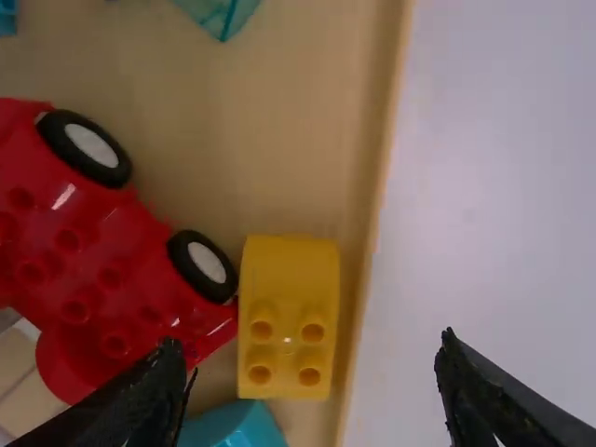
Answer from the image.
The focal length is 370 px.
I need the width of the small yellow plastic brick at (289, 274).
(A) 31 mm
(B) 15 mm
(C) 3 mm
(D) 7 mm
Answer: A
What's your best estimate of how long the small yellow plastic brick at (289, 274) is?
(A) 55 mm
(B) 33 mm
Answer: A
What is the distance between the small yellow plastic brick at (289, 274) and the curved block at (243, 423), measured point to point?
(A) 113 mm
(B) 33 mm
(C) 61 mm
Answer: C
